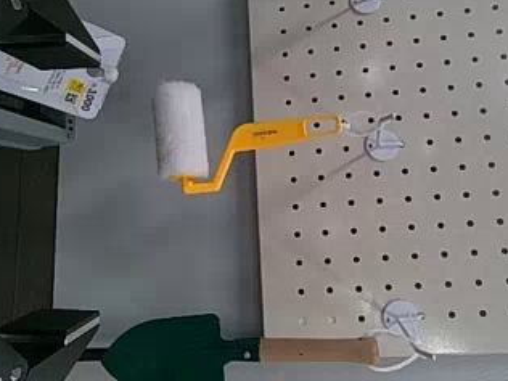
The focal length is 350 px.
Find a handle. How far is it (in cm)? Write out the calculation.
Position in the image: (280, 351)
Edges: (261, 346), (378, 351)
Size in pixels = √((378 − 261)² + (351 − 346)²) = 117 px
True size ≈ 8.6 cm
Distance = focal length × true size ÷ size in pixels = 350 × 8.6 ÷ 117 = 25.7 cm
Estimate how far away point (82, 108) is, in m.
0.225
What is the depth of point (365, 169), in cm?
36.5
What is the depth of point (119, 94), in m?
0.446
